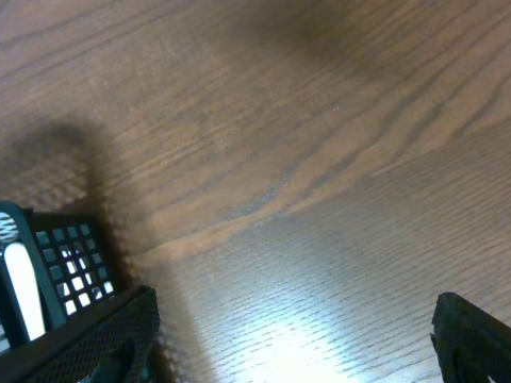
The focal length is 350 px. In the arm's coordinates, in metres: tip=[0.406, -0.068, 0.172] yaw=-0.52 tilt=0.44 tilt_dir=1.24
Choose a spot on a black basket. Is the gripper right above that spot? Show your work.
Black basket: pixel (60, 237)
Going straight down, the gripper lands at: (314, 233)
Gap right in the image ≈ -0.175 m
Gap up in the image ≈ 0.001 m
Image right, in the arm's axes = (cos(yaw), sin(yaw)) = (cos(-0.52), sin(-0.52)) = (0.868, -0.497)
Image up, in the arm's axes = (-sin(yaw), cos(yaw)) = (0.497, 0.868)
Move = gap right × image right + gap up × image up = -0.175 × (0.868, -0.497) + 0.001 × (0.497, 0.868) = (-0.151, 0.088) m
New position = tip + move = (0.406, -0.068) + (-0.151, 0.088) = (0.255, 0.020) m
Length of the move = √((-0.151)² + 0.088²) = 0.175 m
Lined up (within 0.02 m)? 0.175 ≥ 0.02, so no
